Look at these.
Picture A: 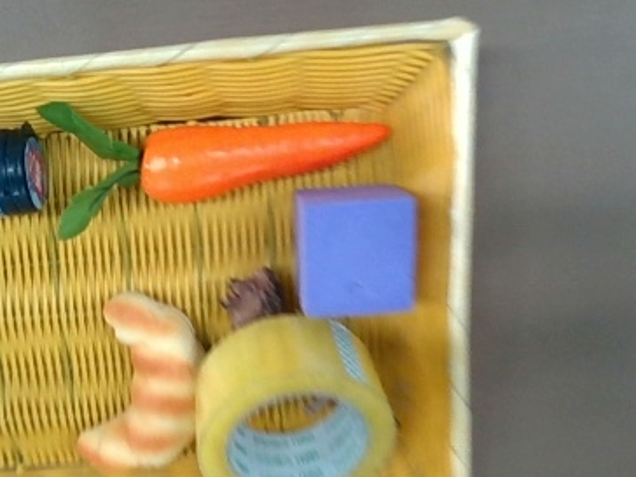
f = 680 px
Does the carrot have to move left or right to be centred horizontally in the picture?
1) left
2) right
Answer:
2
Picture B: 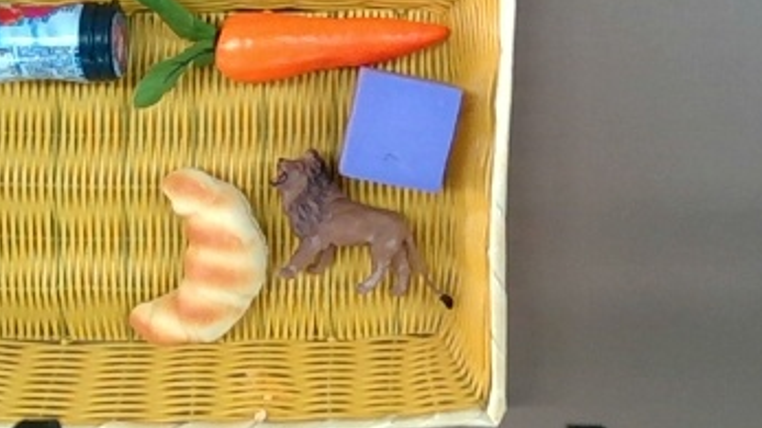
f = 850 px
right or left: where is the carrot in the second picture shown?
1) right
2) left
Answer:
2
